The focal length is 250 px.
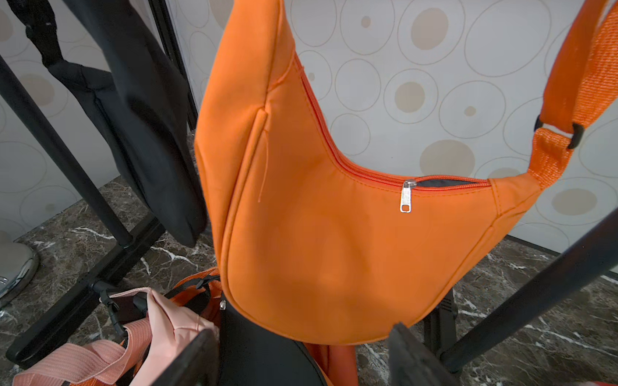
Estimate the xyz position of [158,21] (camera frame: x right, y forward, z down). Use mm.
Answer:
(-404, 654, -427)

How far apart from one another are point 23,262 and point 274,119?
62.1 centimetres

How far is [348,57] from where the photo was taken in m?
0.521

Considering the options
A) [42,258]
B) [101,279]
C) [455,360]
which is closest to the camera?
[455,360]

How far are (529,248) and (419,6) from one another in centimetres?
48.8

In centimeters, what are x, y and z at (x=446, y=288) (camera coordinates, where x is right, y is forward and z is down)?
(10.3, 18.7, 6.7)

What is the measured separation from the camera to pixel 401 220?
7.01 inches

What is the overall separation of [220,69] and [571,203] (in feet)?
2.148

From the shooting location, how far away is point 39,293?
41.2 cm

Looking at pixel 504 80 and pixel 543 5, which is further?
pixel 504 80

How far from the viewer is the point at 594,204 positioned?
46.1 centimetres

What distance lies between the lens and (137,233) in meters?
0.465

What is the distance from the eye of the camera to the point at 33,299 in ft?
1.328

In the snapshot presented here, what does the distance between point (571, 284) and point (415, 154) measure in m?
0.412

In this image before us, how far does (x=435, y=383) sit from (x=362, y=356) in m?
0.350

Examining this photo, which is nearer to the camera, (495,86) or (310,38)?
(495,86)

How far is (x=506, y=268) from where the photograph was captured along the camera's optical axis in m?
0.479

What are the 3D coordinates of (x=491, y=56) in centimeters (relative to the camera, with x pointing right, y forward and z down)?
(29.8, 41.5, -20.7)

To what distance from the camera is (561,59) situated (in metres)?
0.131

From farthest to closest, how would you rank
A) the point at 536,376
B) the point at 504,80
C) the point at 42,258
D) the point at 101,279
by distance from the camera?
the point at 42,258, the point at 504,80, the point at 101,279, the point at 536,376

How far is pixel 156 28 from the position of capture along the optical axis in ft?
2.179

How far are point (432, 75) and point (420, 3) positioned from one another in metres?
0.112

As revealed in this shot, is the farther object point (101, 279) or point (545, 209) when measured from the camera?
point (545, 209)
